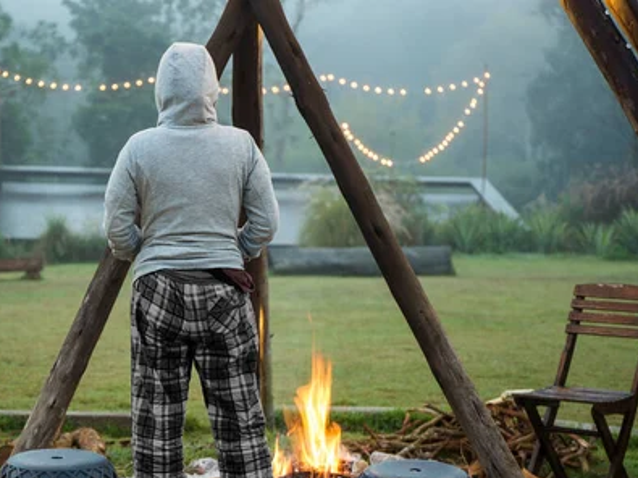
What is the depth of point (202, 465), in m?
5.969
